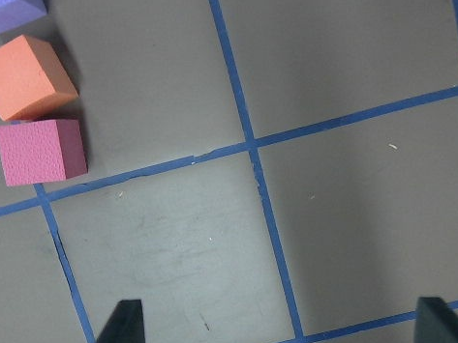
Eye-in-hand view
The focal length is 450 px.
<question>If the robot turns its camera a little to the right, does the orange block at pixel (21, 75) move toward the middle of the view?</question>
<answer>No.</answer>
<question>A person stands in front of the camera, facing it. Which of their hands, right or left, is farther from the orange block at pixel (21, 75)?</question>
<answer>Left.</answer>
